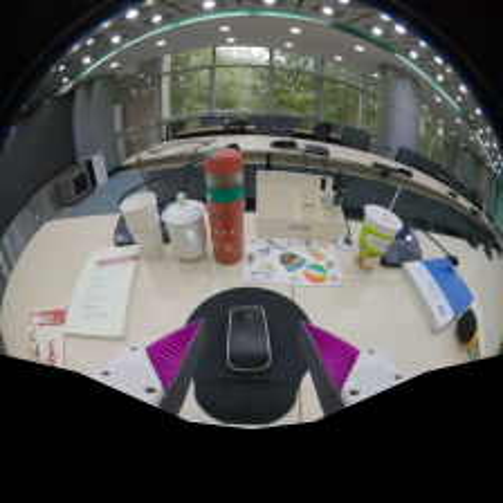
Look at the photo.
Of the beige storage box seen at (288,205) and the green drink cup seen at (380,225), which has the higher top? The green drink cup.
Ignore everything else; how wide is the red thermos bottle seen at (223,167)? ~2.4 in.
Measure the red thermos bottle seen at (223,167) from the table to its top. ~8.7 in.
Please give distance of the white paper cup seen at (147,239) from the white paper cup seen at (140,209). ~2.8 in.
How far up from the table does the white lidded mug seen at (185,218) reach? ~4.9 in.
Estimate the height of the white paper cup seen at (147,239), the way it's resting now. ~3.6 in.
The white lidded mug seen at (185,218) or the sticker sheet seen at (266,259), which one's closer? The white lidded mug.
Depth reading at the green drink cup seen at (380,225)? ~12.1 in.
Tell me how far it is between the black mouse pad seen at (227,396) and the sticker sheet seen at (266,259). ~11.3 in.
